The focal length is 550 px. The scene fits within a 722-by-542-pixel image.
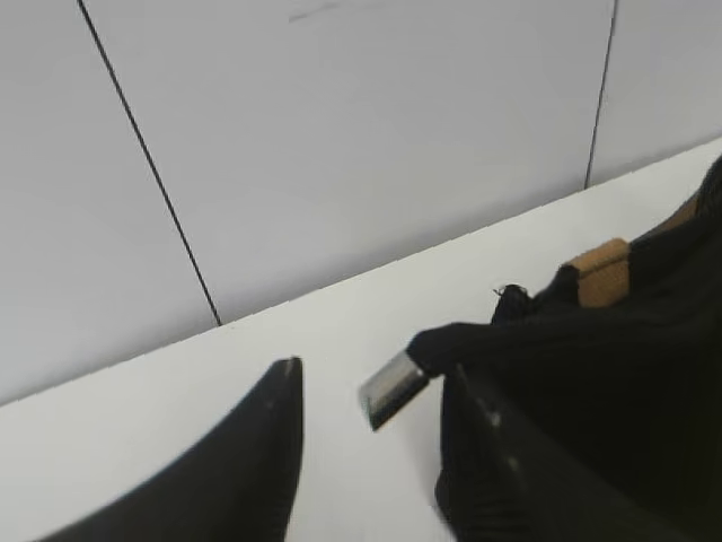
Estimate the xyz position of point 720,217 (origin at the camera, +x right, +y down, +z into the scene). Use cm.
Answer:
(14.9, -1.5, 23.2)

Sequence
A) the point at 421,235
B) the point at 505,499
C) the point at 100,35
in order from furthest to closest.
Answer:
the point at 421,235 > the point at 100,35 > the point at 505,499

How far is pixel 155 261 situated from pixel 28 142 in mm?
121

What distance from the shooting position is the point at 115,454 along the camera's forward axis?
1.258 ft

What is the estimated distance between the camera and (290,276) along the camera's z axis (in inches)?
19.27

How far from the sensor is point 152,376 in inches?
16.96

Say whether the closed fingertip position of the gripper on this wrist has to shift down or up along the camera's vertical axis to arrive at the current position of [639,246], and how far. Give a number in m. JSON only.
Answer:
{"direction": "up", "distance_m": 0.034}

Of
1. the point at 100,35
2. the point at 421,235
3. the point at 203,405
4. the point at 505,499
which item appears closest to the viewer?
the point at 505,499

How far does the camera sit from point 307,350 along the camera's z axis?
1.444 ft

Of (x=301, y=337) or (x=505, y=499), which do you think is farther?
(x=301, y=337)

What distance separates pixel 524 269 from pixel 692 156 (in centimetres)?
26.7

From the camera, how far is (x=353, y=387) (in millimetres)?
409

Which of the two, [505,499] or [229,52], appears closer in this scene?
[505,499]

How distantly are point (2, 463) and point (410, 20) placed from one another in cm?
41.7

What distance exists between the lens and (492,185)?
530mm

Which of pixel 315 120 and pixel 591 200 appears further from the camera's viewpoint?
pixel 591 200

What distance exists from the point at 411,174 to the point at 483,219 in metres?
0.115

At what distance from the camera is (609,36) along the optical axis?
0.486 meters

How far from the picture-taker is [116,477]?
370mm

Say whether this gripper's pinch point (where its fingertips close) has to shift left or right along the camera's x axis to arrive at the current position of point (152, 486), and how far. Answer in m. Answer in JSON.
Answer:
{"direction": "left", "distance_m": 0.029}

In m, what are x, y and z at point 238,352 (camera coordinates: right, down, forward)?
(-0.097, 0.080, 0.442)

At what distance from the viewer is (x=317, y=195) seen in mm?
450

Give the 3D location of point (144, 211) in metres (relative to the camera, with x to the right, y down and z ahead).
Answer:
(-0.153, -0.029, 0.395)

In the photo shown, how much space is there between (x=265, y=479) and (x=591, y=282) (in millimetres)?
186

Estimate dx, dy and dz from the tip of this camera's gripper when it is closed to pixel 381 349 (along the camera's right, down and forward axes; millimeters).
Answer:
(14, 44, 315)

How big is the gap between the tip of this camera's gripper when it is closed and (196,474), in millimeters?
51

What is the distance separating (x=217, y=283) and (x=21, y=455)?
178 mm
